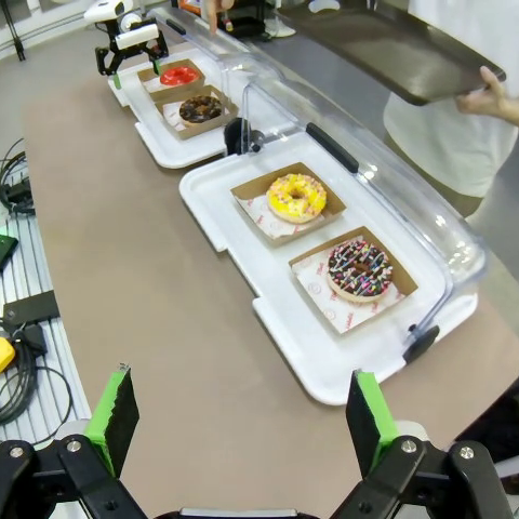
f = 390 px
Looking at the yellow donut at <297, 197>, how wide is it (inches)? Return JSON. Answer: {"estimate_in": 3.6}
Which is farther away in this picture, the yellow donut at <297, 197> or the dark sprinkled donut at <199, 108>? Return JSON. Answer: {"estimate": "dark sprinkled donut"}
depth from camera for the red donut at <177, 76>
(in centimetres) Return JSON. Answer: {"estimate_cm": 86.4}
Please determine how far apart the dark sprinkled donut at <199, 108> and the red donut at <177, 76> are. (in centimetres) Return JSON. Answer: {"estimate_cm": 16.3}
